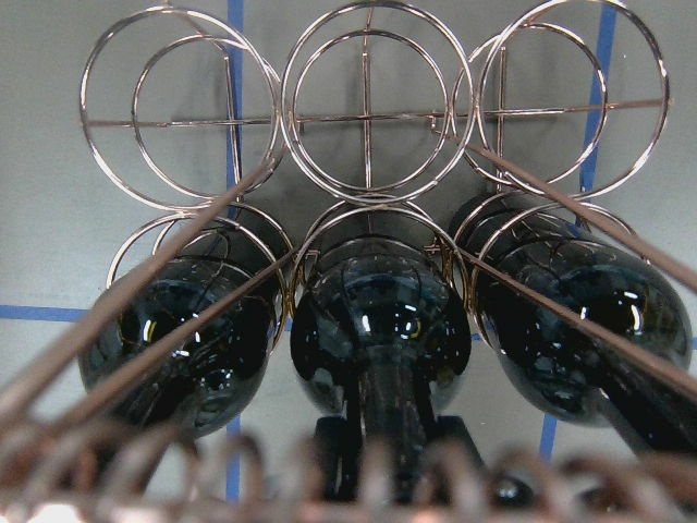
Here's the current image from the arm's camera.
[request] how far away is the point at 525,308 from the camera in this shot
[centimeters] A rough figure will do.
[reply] 20
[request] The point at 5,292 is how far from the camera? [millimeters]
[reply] 351
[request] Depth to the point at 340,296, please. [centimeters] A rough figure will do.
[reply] 18
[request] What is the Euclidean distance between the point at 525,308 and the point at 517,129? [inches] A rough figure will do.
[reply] 7
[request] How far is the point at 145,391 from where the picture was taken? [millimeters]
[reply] 156
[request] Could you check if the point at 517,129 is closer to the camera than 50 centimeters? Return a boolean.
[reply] True
